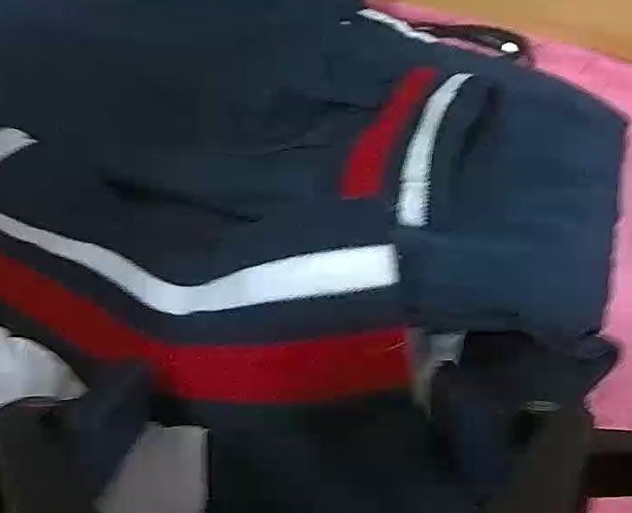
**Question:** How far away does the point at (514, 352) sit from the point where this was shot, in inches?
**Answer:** Approximately 6 in

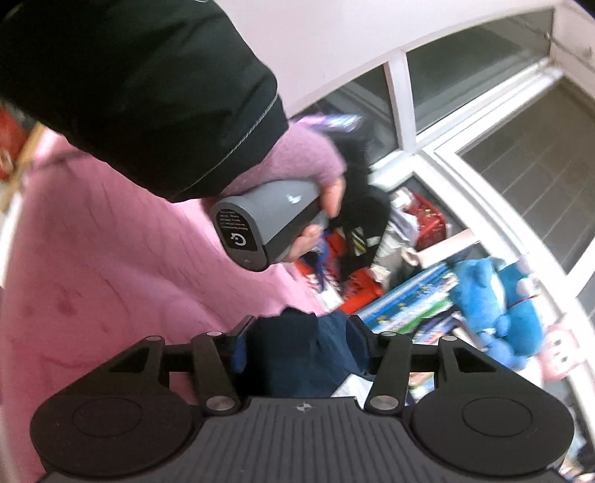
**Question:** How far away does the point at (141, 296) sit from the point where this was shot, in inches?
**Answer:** Approximately 5 in

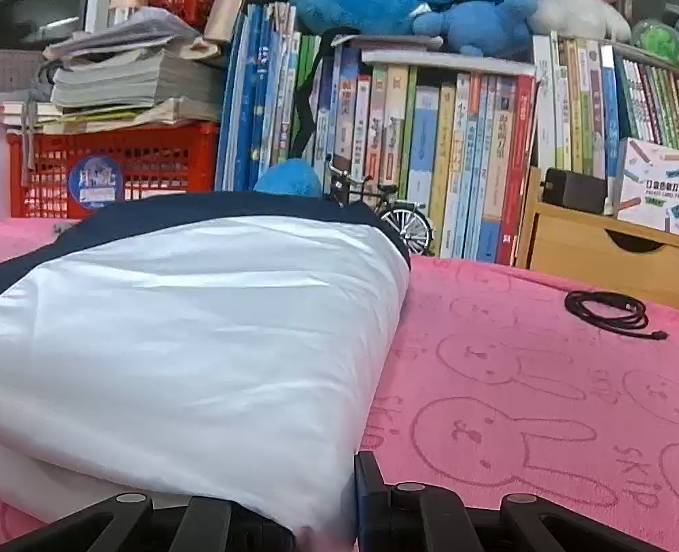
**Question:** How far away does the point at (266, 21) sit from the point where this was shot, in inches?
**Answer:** Approximately 21 in

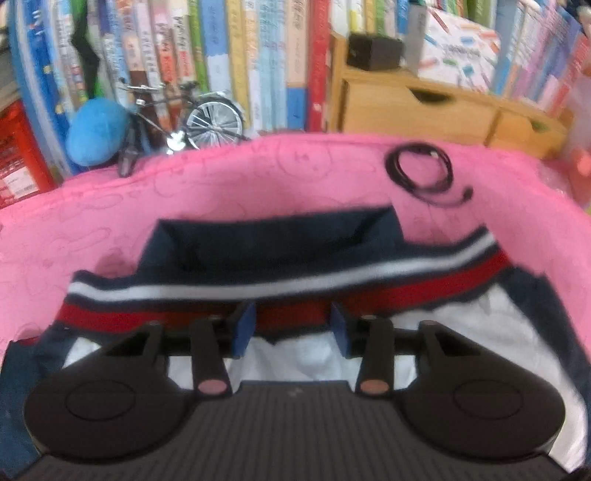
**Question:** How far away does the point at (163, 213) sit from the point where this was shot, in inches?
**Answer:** Approximately 9 in

